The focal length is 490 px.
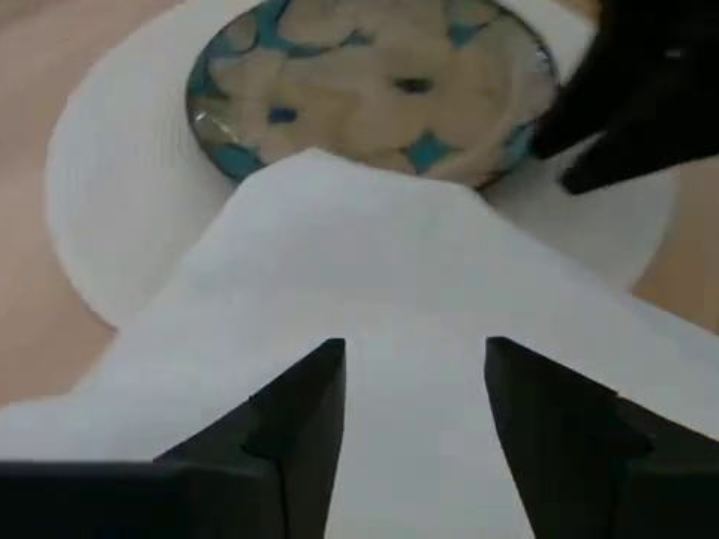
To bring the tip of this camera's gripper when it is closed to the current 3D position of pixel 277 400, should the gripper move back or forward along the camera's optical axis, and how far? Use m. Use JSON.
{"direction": "back", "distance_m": 0.036}

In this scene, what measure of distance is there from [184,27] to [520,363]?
372 mm

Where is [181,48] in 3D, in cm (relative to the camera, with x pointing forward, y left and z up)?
(34.8, 12.6, 15.7)

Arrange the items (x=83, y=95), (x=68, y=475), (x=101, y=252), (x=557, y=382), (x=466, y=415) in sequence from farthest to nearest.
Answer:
(x=83, y=95) > (x=101, y=252) > (x=466, y=415) > (x=557, y=382) > (x=68, y=475)

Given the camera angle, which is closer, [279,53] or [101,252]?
[101,252]

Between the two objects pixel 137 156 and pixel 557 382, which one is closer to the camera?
pixel 557 382

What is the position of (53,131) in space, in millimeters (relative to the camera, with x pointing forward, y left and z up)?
(305, 190, 86)

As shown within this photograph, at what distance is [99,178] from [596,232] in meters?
0.280

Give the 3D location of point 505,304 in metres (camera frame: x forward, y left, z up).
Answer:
(0.235, -0.071, -0.017)

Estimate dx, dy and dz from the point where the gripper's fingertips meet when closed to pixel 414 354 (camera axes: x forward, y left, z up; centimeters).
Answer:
(11.4, -1.2, -1.9)

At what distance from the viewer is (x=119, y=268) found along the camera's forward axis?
0.248 m

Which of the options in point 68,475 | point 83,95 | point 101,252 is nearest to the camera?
point 68,475

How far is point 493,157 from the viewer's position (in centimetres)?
27.6

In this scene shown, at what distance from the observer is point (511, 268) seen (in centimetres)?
24.6

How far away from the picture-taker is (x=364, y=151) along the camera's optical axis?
0.921 ft

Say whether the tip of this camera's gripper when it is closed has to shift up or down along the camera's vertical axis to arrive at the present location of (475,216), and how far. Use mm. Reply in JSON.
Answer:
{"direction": "up", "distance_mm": 49}

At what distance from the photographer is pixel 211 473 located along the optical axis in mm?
39

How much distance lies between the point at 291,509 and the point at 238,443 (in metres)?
0.011

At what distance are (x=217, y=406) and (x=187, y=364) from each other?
25 millimetres

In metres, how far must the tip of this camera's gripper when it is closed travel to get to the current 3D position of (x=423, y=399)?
0.110

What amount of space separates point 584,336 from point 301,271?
0.141 meters

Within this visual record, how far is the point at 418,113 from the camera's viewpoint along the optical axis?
29.9 centimetres

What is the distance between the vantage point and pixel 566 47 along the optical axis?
0.344 meters

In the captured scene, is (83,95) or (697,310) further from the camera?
(83,95)

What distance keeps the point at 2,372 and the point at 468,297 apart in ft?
0.717

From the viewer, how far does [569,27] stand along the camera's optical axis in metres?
0.357

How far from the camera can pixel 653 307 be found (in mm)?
234
